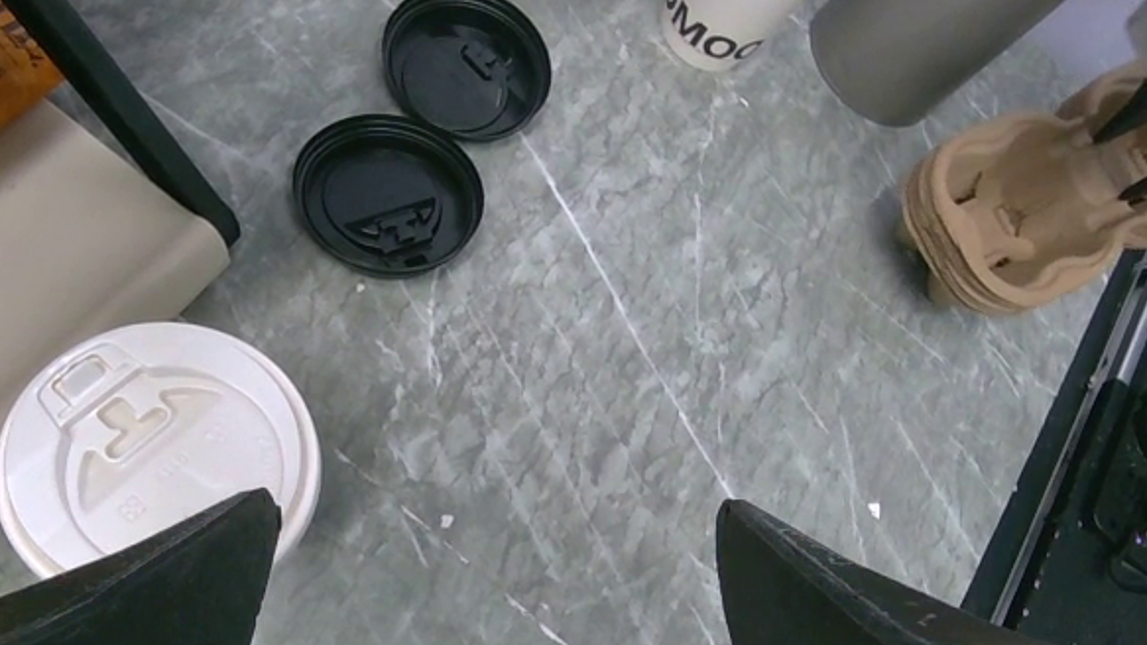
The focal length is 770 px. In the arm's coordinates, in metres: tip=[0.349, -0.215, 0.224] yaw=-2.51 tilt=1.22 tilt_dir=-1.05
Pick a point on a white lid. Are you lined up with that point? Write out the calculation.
White lid: pixel (156, 419)
Spot straight below the gripper: (383, 607)
Offset right in the image: about -0.081 m
Offset up in the image: about 0.041 m
Image right, in the arm's axes = (cos(yaw), sin(yaw)) = (cos(-2.51), sin(-2.51)) = (-0.807, -0.590)
Image up, in the arm's axes = (-sin(yaw), cos(yaw)) = (0.590, -0.807)
Move = offset right * image right + offset up * image up = -0.081 * (-0.807, -0.590) + 0.041 * (0.590, -0.807) = (0.090, 0.015) m
New position = tip + move = (0.349, -0.215) + (0.090, 0.015) = (0.439, -0.200) m
Length of the move = sqrt(0.090^2 + 0.015^2) = 0.091 m
Lined up (within 0.02 m)? 0.091 >= 0.02, so no
